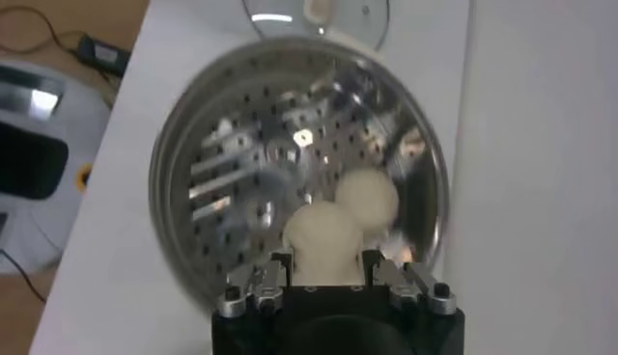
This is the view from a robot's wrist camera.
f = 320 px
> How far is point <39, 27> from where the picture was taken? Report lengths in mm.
Point <39, 27> sits about 1087 mm away.
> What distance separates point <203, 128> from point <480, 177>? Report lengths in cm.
About 49.2 cm.
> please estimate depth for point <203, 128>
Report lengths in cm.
About 34.9 cm.
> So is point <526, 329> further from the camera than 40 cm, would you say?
yes
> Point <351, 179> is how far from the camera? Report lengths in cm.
About 36.2 cm from the camera.
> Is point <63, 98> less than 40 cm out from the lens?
no
